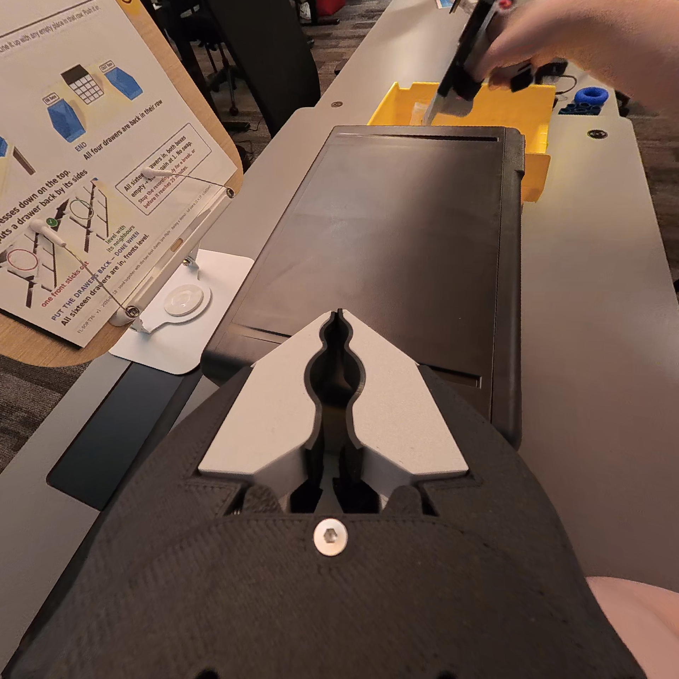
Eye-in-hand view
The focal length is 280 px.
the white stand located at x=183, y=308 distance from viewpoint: 0.440 m
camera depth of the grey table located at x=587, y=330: 0.366 m
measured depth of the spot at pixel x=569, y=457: 0.298 m
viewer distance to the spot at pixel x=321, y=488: 0.306 m
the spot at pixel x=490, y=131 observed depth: 0.230 m
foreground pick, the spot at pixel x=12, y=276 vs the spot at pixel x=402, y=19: the spot at pixel x=12, y=276
